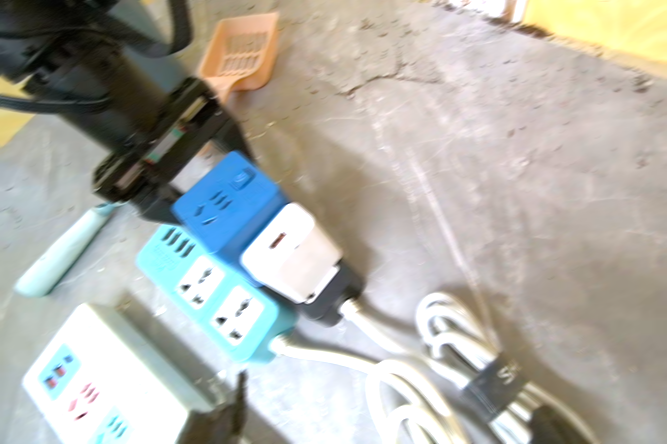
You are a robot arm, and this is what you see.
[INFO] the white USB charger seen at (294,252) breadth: 5.8 cm
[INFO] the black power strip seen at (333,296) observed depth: 23.3 cm
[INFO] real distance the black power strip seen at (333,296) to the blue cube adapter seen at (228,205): 9.2 cm
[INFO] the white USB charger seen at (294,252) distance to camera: 19.6 cm
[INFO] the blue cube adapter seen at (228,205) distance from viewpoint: 20.3 cm
